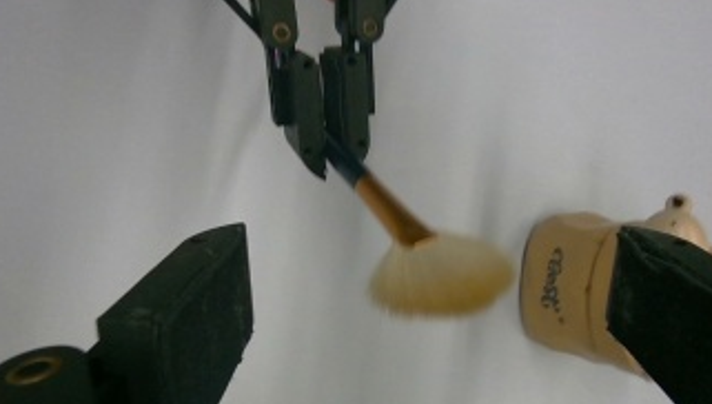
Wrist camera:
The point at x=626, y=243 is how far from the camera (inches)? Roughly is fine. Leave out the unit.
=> 3
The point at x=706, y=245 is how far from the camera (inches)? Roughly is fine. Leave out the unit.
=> 8
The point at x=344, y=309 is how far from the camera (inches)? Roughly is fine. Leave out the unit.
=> 10
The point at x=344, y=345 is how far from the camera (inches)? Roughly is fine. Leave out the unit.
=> 10
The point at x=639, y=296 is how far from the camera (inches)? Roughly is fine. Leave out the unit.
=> 3
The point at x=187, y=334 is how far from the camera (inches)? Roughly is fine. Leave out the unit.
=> 3
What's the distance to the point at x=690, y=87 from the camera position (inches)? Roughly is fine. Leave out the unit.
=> 13
